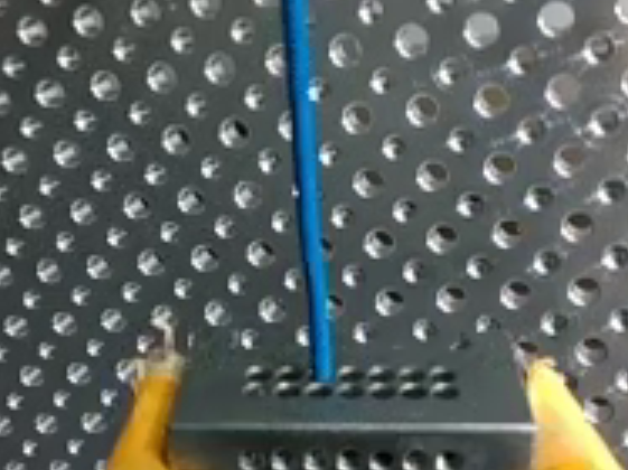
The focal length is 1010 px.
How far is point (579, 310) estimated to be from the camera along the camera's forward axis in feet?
0.99

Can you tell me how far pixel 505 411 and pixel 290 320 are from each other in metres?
0.22

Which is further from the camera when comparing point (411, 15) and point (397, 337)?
point (397, 337)

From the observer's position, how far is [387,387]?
116 millimetres

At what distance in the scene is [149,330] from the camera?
34.9cm

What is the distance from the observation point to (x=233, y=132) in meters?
0.32

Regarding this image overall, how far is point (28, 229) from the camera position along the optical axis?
0.35m

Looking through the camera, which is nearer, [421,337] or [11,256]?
[421,337]

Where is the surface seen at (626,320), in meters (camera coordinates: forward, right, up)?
(0.300, 0.093, -0.026)

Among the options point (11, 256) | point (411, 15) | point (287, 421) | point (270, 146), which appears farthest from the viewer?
point (11, 256)

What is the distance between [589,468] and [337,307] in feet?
0.71

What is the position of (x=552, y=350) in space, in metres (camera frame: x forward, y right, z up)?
(0.308, 0.073, -0.036)

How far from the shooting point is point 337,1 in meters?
0.29

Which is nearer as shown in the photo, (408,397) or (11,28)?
(408,397)

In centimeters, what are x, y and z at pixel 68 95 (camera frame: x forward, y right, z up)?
(32.7, -7.8, 4.4)

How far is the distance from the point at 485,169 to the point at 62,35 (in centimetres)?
13.8

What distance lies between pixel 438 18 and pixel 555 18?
0.03 metres

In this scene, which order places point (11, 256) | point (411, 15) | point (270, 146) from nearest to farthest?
1. point (411, 15)
2. point (270, 146)
3. point (11, 256)

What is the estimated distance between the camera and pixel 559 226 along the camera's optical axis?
29.4 centimetres

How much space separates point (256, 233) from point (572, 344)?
0.10m

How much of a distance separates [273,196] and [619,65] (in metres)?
0.11

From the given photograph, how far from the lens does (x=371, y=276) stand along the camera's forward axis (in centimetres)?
31.7

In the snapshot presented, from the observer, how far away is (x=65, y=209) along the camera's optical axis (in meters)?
0.34
